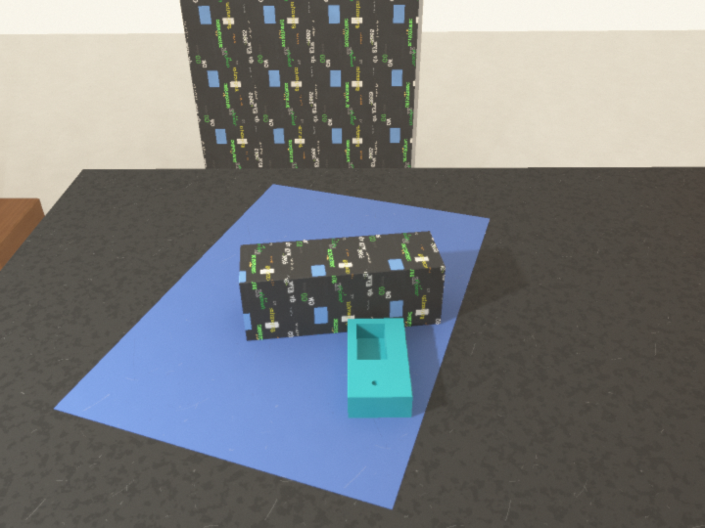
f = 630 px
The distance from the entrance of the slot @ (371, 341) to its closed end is 17 mm.
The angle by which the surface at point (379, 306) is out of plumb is 0°.
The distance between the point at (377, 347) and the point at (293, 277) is 98 mm.
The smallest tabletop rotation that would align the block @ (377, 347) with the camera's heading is 0°.
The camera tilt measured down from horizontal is 34°.
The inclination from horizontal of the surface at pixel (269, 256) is 0°.
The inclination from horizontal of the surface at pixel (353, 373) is 0°.
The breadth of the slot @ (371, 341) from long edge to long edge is 25 mm.
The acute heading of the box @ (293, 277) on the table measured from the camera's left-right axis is 7°.
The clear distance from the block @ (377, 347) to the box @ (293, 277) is 8 mm.
